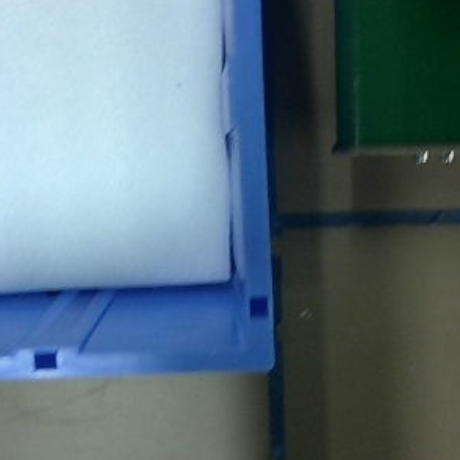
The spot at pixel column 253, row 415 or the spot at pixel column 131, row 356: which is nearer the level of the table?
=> The spot at pixel column 253, row 415
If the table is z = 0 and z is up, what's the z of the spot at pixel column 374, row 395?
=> 0.0 centimetres
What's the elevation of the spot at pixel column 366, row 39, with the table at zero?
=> 6.6 centimetres
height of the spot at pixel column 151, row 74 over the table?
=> 3.0 centimetres
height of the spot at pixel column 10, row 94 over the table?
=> 3.2 centimetres
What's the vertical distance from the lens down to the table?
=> 44.5 centimetres
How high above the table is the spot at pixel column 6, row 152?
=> 3.3 centimetres
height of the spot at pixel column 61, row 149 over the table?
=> 3.2 centimetres
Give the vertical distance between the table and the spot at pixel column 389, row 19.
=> 6.5 centimetres
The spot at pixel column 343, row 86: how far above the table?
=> 6.0 centimetres
